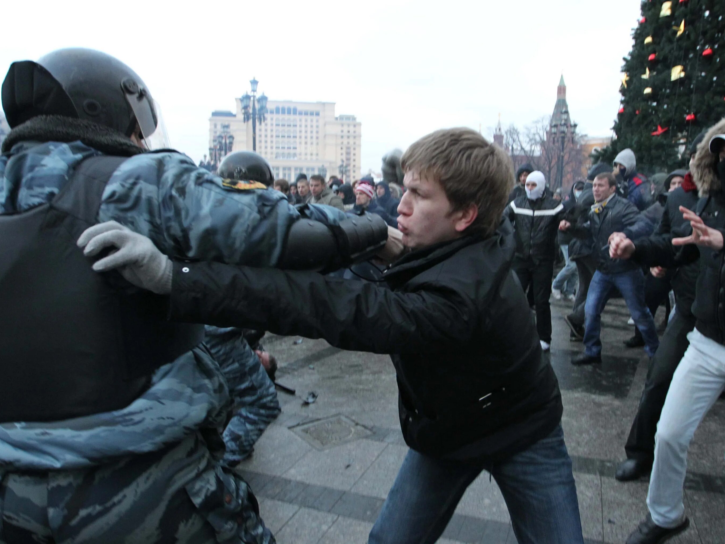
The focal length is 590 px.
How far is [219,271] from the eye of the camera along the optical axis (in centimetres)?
127

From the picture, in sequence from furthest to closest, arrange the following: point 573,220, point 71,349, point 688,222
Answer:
point 573,220 → point 688,222 → point 71,349

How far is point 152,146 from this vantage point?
188 centimetres

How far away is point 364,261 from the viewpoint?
1.76 meters

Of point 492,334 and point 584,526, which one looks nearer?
point 492,334

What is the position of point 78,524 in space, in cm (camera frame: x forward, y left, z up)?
(126, 62, -55)

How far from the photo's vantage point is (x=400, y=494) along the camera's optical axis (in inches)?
73.8

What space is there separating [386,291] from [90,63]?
98 centimetres

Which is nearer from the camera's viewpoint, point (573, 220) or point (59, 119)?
point (59, 119)

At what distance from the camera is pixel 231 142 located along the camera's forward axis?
30526 millimetres

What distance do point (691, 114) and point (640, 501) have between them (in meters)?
9.71

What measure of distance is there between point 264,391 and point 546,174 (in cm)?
3505

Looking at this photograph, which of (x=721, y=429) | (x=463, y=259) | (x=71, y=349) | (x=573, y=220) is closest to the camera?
(x=71, y=349)

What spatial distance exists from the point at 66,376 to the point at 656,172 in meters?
13.3

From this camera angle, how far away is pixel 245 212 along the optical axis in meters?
1.31

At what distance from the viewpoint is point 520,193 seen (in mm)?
8646

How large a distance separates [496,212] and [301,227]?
0.61 m

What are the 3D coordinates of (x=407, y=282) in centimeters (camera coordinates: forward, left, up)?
(158, -12, -3)

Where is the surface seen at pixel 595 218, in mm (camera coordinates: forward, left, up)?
(5939, -2331, 541)

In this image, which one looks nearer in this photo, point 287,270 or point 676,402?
point 287,270

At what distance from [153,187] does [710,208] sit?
8.81ft

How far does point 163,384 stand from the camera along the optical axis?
137 centimetres

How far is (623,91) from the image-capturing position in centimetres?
1553
